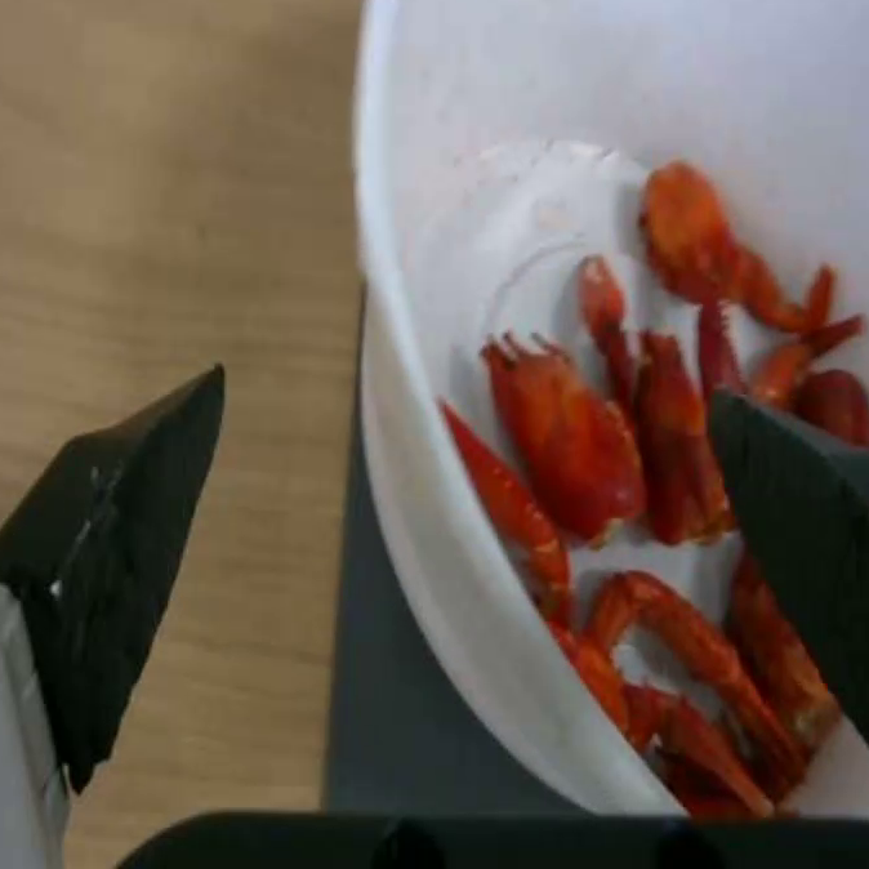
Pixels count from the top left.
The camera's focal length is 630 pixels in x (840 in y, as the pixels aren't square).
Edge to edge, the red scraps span 33 mm.
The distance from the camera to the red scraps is 187 mm.
